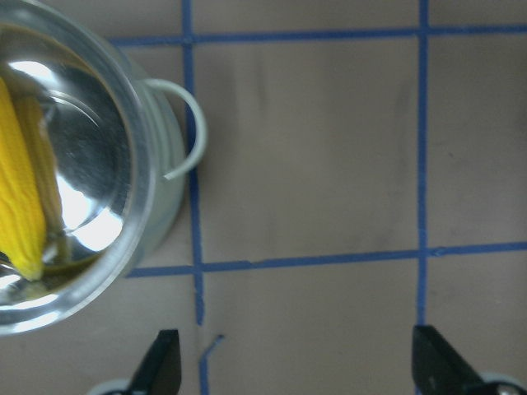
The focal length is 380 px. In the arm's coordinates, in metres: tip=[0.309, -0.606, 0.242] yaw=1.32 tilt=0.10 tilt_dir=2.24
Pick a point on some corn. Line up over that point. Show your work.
Corn: pixel (22, 230)
Where the gripper would land: (264, 248)
Offset right in the picture ≈ -0.197 m
Offset up in the picture ≈ 0.035 m
Picture right, in the arm's axes = (cos(yaw), sin(yaw)) = (cos(1.32), sin(1.32)) = (0.248, 0.969)
Picture up, in the arm's axes = (-sin(yaw), cos(yaw)) = (-0.969, 0.248)
Move = offset right × picture right + offset up × picture up = -0.197 × (0.248, 0.969) + 0.035 × (-0.969, 0.248) = (-0.083, -0.182) m
New position = tip + move = (0.309, -0.606) + (-0.083, -0.182) = (0.226, -0.788) m
Length of the move = √((-0.083)² + (-0.182)²) = 0.200 m
Already lined up (within 0.02 m)? 0.200 ≥ 0.02, so no
